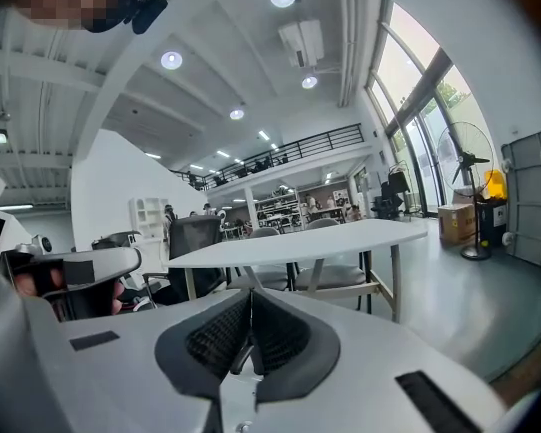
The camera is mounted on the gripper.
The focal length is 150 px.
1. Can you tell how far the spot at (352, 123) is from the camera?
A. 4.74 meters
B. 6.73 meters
A
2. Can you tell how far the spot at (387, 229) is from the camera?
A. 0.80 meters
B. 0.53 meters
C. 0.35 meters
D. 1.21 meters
B
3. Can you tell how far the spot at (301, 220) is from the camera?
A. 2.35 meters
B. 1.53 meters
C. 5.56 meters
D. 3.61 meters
C
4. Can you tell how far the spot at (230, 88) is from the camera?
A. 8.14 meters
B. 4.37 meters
B
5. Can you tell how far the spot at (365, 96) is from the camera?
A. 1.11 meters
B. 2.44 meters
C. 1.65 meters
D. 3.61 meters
D
